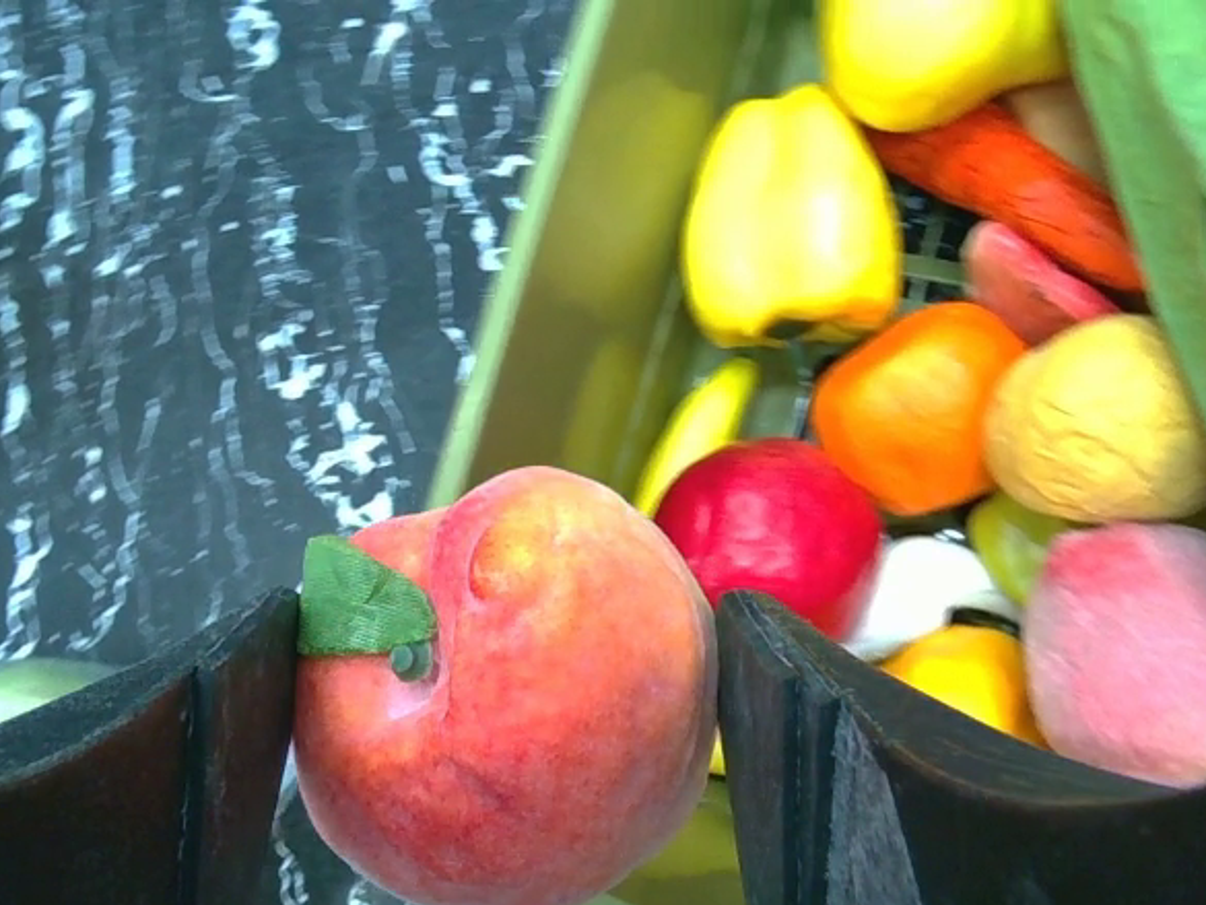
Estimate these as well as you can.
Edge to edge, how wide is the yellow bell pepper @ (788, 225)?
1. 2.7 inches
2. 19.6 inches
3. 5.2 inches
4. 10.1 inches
1.
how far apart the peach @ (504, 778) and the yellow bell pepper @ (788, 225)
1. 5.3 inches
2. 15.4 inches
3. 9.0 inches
3.
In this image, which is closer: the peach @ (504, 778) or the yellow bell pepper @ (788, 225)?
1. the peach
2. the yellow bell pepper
1.
